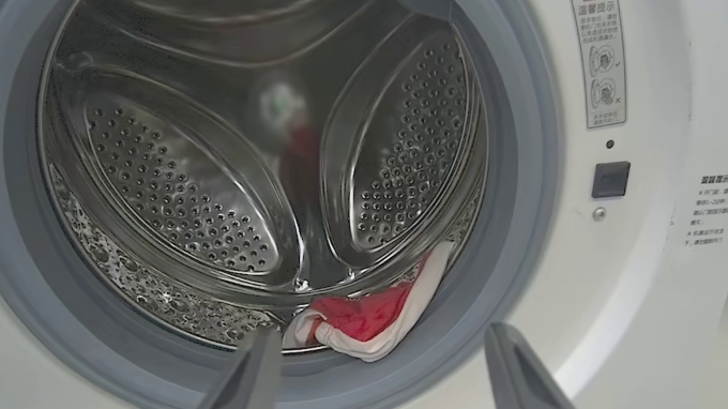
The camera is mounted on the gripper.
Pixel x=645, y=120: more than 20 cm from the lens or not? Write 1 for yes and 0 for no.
1
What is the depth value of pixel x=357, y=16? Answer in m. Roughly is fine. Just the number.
0.53
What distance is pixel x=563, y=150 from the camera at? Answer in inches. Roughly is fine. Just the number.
11
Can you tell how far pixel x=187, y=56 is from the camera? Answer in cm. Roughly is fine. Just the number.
52
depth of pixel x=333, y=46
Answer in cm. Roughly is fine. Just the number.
54
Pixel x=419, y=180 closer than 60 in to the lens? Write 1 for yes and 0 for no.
1
